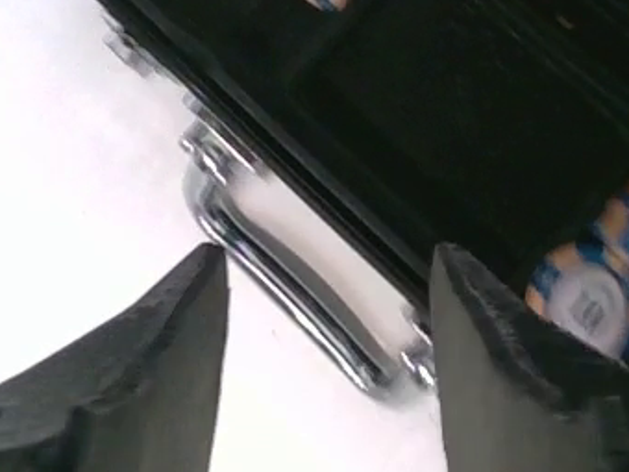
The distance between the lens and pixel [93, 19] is 11.5 in.
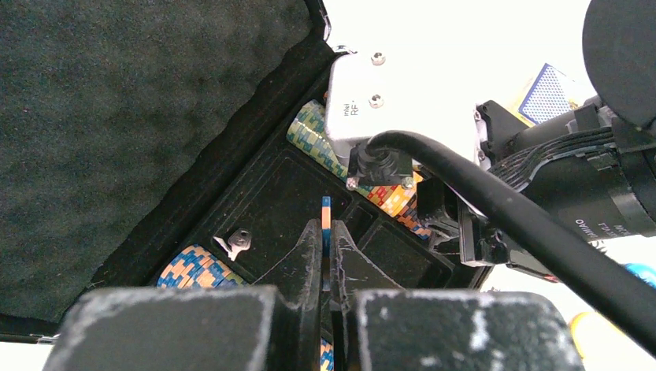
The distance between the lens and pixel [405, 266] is 11.1 in.
